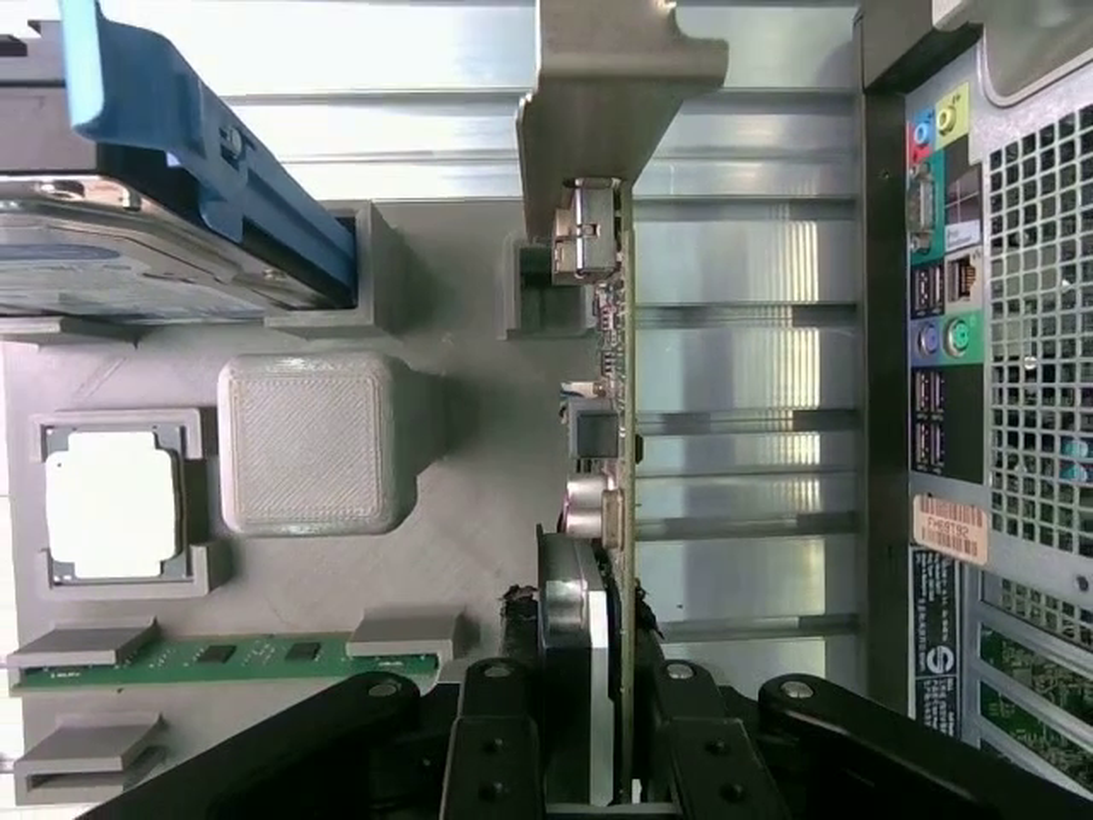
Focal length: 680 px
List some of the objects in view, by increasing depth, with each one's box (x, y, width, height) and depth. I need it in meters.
hard drive: [0, 0, 357, 323]; 0.096 m
gray plastic block: [217, 352, 227, 184]; 0.102 m
gray plastic block: [0, 316, 137, 31]; 0.201 m
gray plastic block: [265, 203, 143, 137]; 0.212 m
gray plastic block: [14, 712, 150, 93]; 0.218 m
gray plastic block: [7, 618, 152, 52]; 0.221 m
green RAM stick: [14, 634, 423, 60]; 0.225 m
gray plastic block: [347, 608, 123, 58]; 0.228 m

